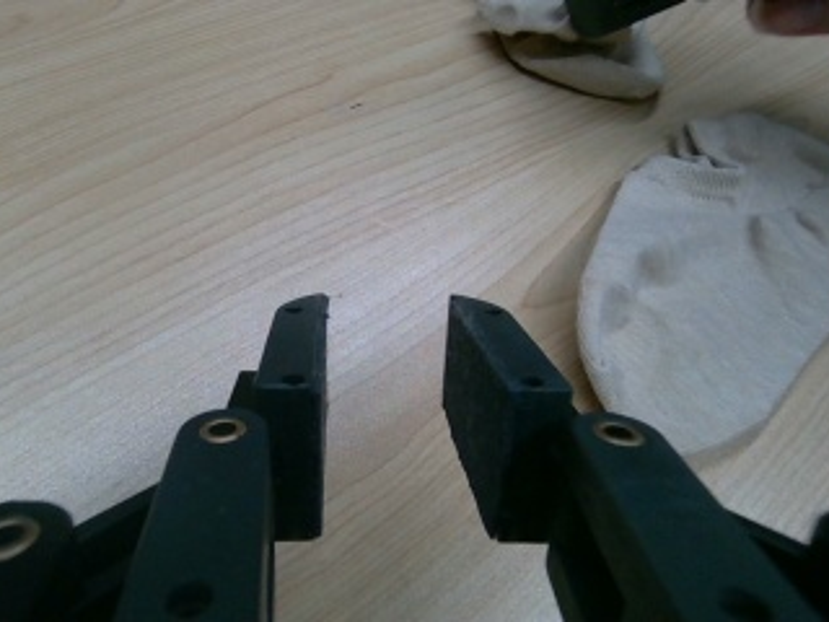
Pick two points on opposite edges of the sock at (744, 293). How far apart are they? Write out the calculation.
Real size: about 8.4 cm
Edges: (605, 223), (827, 335)
Apparent size = sqrt((827 - 605)^2 + (335 - 223)^2) = 249 px
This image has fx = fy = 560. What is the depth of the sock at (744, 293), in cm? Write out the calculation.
Distance from the camera = focal length * real size / apparent size = 560 * 8.4 / 249 = 18.9 cm
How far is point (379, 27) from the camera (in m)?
0.264
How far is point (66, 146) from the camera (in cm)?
19.8
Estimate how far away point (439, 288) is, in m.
0.184
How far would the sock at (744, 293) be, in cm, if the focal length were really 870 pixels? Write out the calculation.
Distance from the camera = focal length * real size / apparent size = 870 * 8.4 / 249 = 29.3 cm
